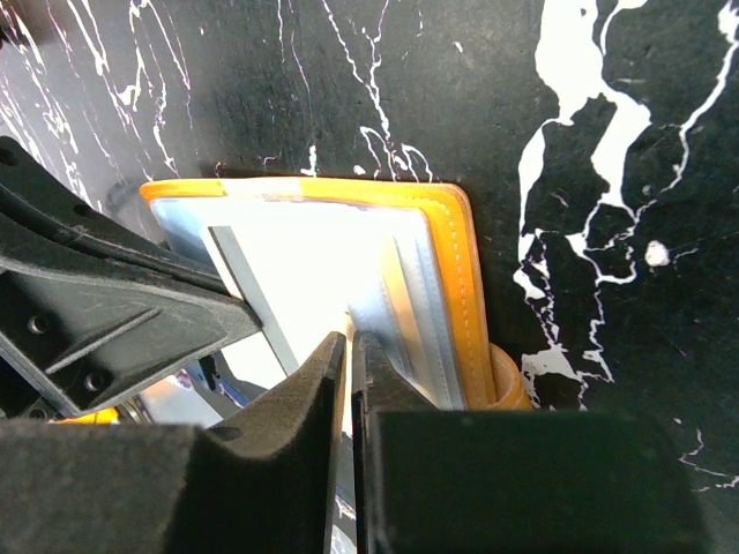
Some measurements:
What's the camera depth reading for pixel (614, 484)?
around 3.1 cm
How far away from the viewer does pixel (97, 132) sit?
around 26.2 cm
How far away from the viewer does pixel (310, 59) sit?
around 12.2 cm
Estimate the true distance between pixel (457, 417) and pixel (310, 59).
around 11.0 cm
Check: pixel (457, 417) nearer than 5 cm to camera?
yes
